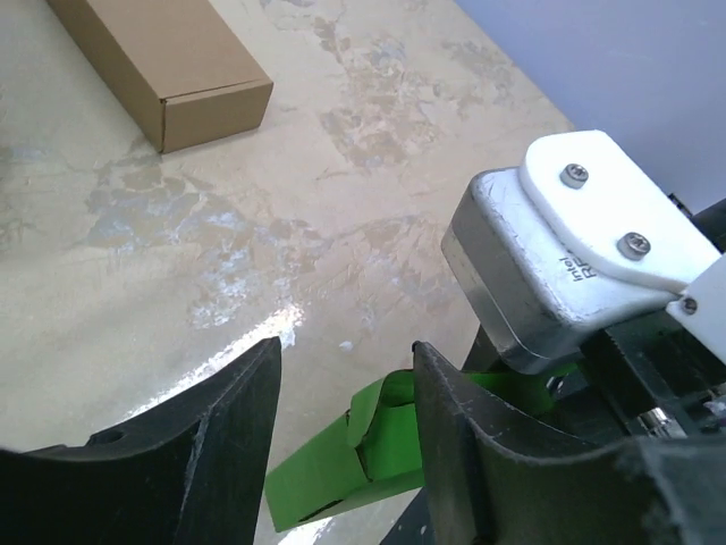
The camera sees the surface at [528, 214] at a depth of 9 centimeters.
The camera sees the surface at [406, 433] at a depth of 16 centimeters.
The camera sees the surface at [174, 349] at a depth of 28 centimeters.
The camera sees the surface at [152, 186] at a depth of 32 centimeters.
